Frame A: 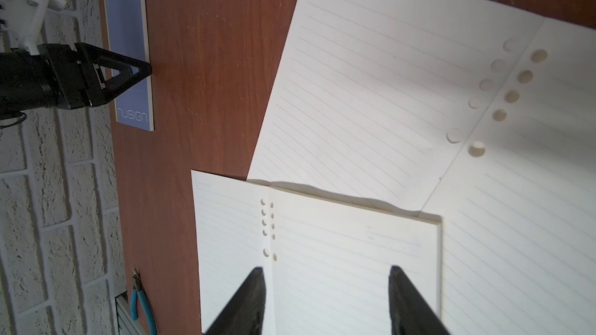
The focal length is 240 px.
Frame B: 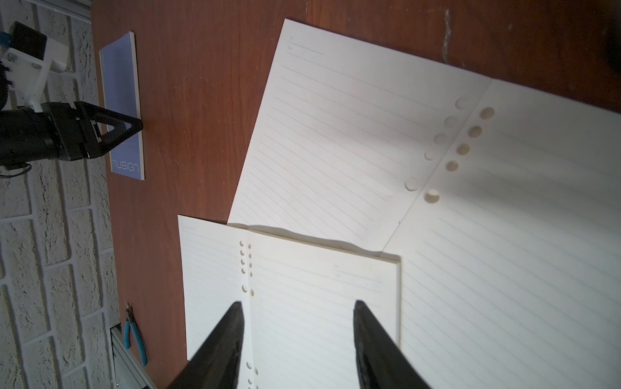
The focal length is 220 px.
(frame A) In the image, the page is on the right.
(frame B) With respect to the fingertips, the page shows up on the right side of the frame.
